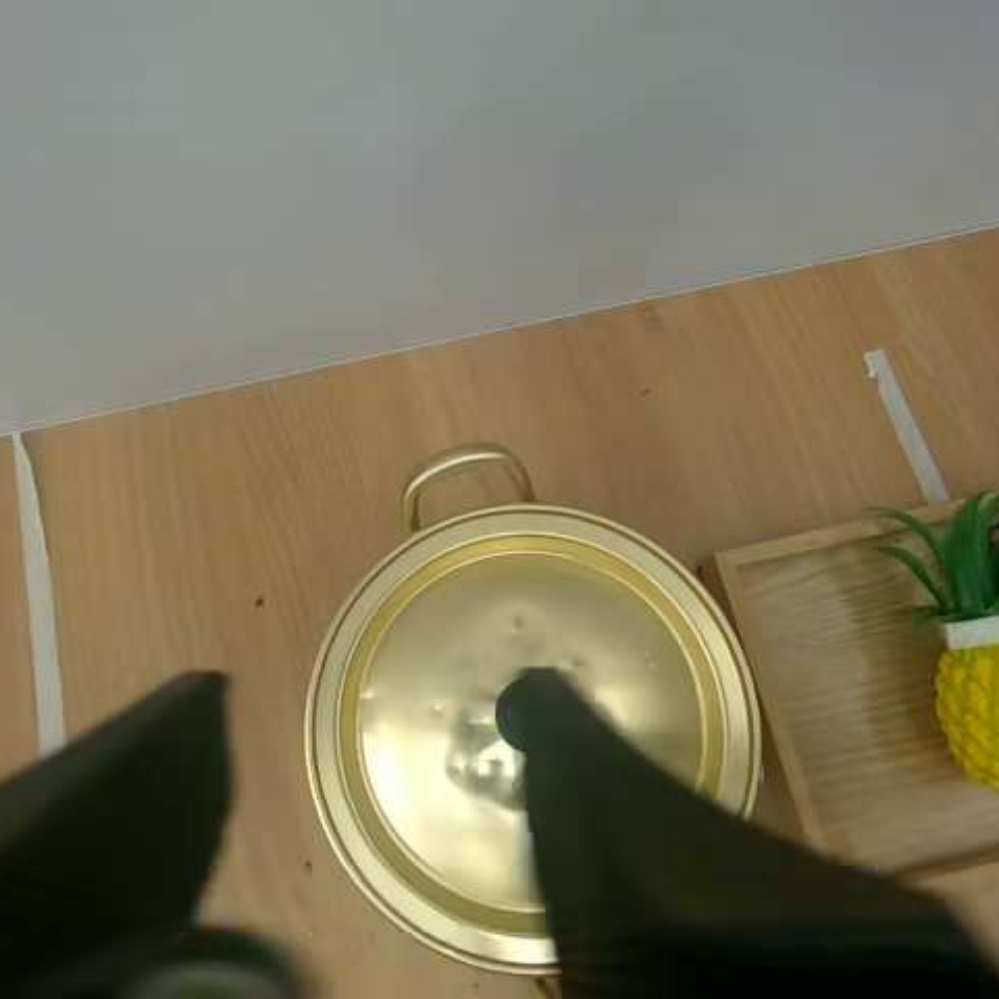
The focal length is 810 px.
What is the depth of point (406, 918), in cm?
28.5
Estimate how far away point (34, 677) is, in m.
0.387
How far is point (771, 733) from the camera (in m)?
0.355
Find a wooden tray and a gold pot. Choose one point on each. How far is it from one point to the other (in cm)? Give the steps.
Wooden tray: pixel (846, 675), depth ≈ 37.6 cm
Gold pot: pixel (498, 592), depth ≈ 32.3 cm
Offset across the image ≈ 17.1 cm
Depth offset = 37.6 - 32.3 = 5.3 cm
Total distance = sqrt(offset across the image^2 + depth offset^2) = sqrt(17.1^2 + 5.3^2) = 17.9 cm
